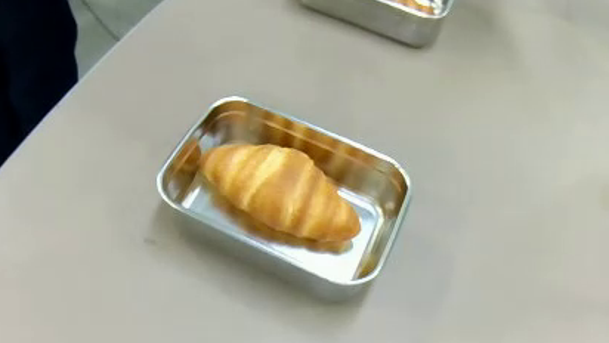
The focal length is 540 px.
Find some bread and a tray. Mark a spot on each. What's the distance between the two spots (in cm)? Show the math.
Bread: pixel (272, 182), depth: about 42.9 cm
Tray: pixel (371, 179), depth: about 45.2 cm
Offset in the image plane: about 8.5 cm
Depth offset = 45.2 - 42.9 = 2.3 cm
Straight-line distance = sqrt(offset in the image plane^2 + depth offset^2) = sqrt(8.5^2 + 2.3^2) = 8.8 cm
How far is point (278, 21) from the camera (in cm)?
59.6
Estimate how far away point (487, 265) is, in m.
0.458
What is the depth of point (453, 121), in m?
0.543
